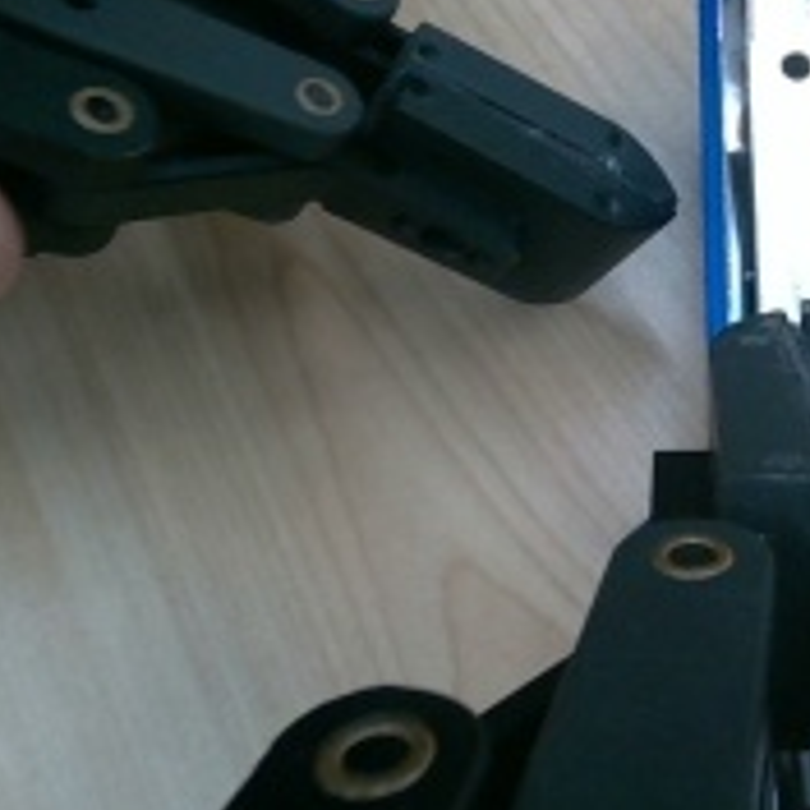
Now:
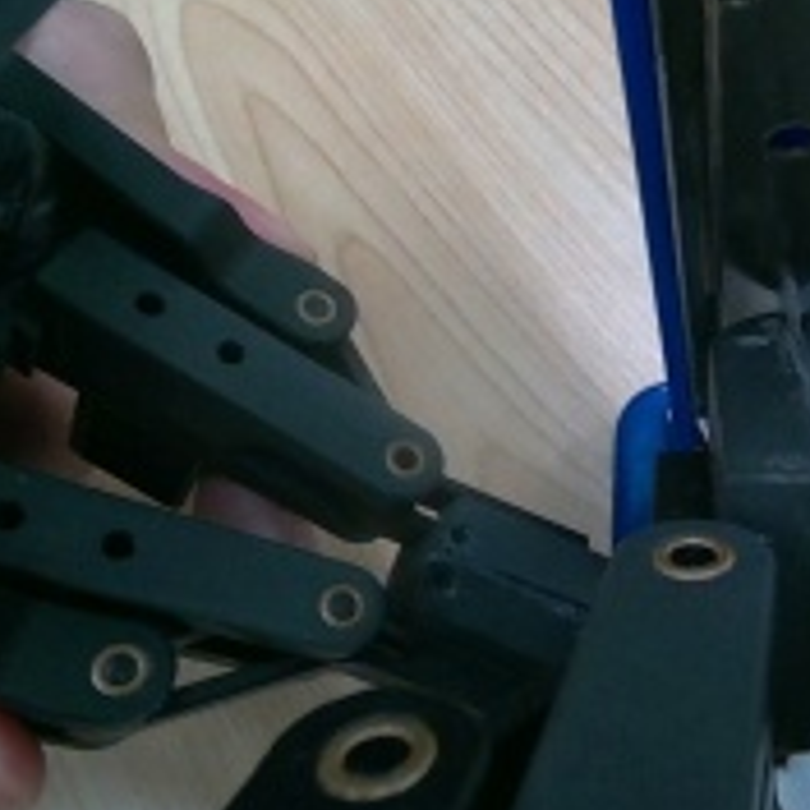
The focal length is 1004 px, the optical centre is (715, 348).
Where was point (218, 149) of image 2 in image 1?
hidden
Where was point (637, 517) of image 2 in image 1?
hidden
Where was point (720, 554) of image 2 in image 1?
on the gripper
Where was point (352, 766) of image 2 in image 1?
on the gripper
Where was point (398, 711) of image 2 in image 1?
on the gripper
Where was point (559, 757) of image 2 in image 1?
on the gripper
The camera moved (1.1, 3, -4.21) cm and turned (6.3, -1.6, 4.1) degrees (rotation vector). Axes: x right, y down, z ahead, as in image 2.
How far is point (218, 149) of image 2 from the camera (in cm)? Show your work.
Match in image 1: hidden, so can't triangulate
Estimated depth ~ 21.8 cm
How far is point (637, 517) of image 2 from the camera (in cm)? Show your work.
Match in image 1: hidden, so can't triangulate
Estimated depth ~ 15.8 cm
